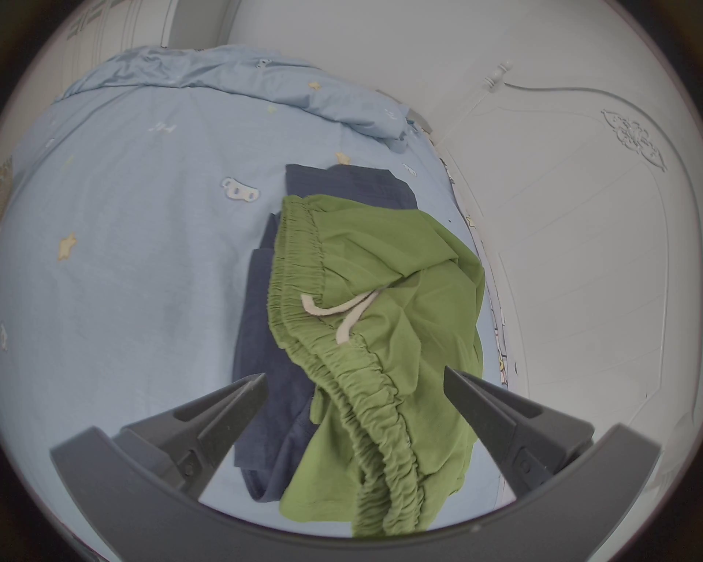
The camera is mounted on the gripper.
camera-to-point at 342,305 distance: 0.14 m
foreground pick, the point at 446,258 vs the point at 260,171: The point at 446,258
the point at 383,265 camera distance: 0.17 m
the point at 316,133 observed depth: 0.33 m
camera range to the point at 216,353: 0.13 m
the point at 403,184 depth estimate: 0.33 m
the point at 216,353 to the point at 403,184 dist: 0.38 m
